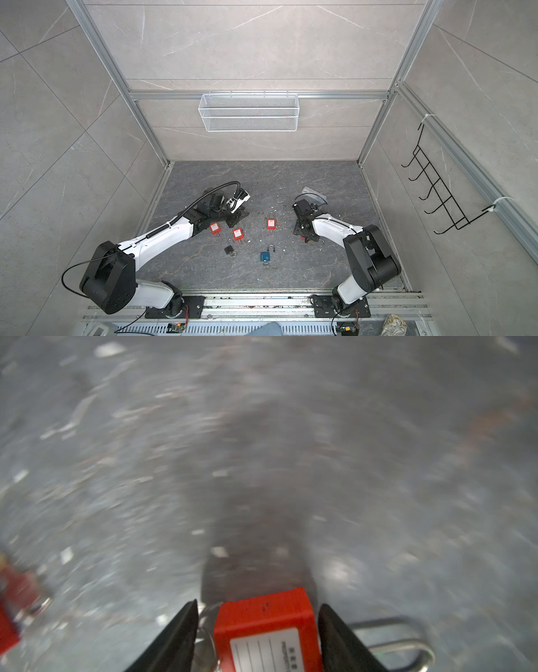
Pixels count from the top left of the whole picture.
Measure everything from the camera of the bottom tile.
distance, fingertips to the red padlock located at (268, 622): 15 millimeters
